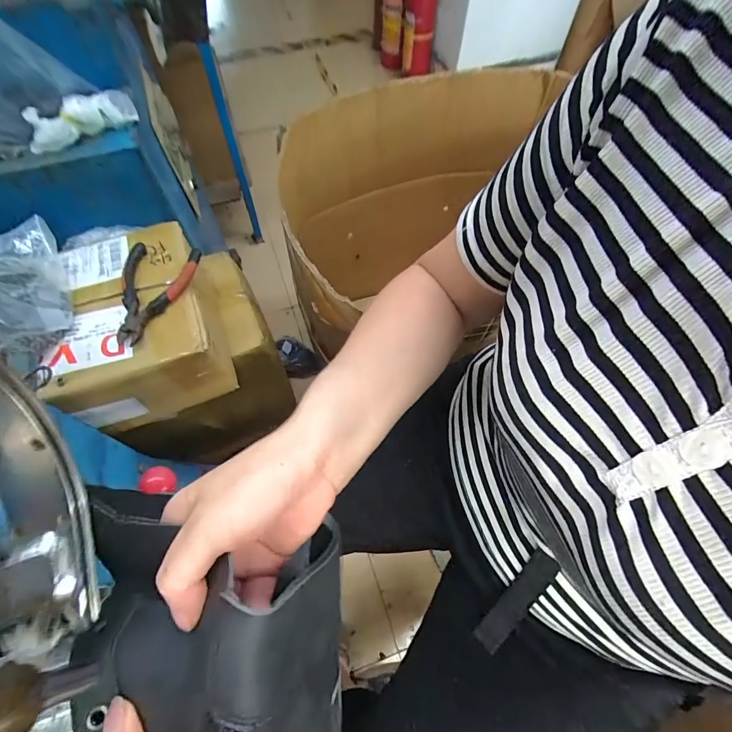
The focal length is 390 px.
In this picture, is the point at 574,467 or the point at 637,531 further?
the point at 574,467

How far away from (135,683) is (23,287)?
0.431 m

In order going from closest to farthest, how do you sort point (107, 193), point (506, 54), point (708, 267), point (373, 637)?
point (708, 267) → point (107, 193) → point (373, 637) → point (506, 54)

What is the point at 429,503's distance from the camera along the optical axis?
1.482 ft

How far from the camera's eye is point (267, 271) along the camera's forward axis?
4.902 ft

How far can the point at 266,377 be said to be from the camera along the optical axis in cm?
71.9

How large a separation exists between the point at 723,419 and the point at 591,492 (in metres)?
0.067

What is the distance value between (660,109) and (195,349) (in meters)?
0.448

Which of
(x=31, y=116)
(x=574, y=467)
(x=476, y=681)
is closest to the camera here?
(x=574, y=467)

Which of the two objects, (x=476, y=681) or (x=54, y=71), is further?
(x=54, y=71)

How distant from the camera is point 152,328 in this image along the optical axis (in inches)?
18.08

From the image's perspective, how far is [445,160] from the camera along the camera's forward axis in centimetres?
102.6

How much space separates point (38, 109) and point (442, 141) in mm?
815

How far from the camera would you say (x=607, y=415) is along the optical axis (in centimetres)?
19.0

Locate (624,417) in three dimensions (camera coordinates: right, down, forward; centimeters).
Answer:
(12.3, 2.5, 18.5)

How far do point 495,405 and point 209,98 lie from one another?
42.49 inches

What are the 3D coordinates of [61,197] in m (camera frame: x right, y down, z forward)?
(-0.449, -0.248, 0.572)

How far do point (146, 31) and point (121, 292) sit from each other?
685 mm

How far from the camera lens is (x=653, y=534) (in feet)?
0.570

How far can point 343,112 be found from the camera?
0.755 metres

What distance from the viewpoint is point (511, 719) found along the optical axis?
15.10 inches

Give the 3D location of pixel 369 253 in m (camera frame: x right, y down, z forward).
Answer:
(0.011, -0.341, 1.172)

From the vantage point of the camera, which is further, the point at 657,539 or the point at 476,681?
the point at 476,681
